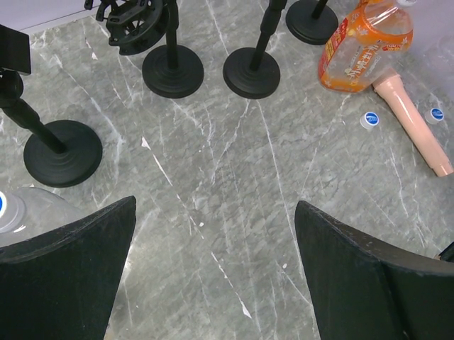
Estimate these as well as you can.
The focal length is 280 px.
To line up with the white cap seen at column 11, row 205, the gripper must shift left.
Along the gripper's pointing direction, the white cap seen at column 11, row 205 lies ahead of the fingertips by 1.2 in.
